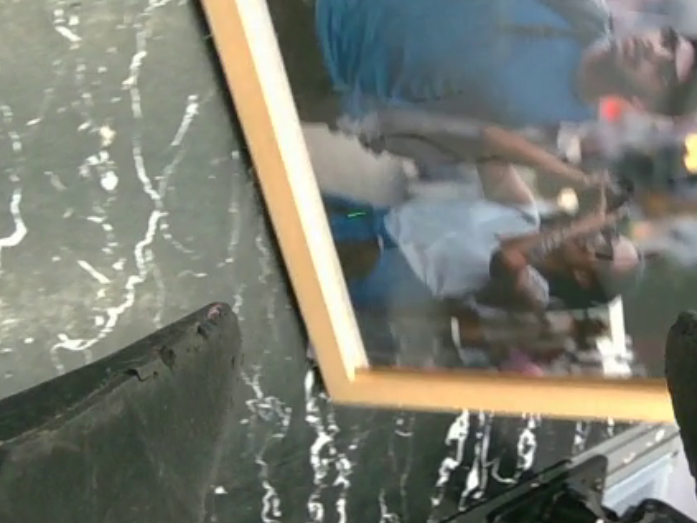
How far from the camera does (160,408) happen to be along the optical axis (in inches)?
4.60

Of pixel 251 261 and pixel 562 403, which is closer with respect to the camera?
pixel 562 403

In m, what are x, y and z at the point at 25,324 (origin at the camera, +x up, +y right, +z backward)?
(-0.028, -0.147, -0.356)

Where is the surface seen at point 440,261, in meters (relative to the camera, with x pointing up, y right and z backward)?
(0.000, 0.052, -0.393)

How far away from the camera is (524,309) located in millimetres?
384

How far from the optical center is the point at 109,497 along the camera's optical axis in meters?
0.102

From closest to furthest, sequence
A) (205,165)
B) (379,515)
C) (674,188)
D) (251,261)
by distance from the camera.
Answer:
(674,188) → (205,165) → (251,261) → (379,515)

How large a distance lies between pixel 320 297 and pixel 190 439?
0.988ft

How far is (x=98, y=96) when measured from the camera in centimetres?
35.1

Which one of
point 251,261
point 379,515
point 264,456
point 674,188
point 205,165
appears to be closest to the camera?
point 674,188

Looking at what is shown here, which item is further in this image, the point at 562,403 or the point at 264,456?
the point at 264,456

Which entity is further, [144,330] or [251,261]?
[251,261]

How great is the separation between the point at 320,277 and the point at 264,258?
35 millimetres

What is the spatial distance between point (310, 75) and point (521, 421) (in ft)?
1.333

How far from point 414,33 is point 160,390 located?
0.261 metres

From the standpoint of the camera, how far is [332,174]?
1.295 ft

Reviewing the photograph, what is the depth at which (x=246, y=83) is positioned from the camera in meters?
0.377

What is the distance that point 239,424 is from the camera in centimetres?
44.5

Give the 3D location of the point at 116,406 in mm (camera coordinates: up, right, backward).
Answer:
(-20, -31, -103)

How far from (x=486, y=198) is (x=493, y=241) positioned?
0.97 inches

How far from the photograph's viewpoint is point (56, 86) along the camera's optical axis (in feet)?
1.114

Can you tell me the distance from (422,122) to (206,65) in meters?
0.117

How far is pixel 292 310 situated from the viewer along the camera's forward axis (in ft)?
1.481
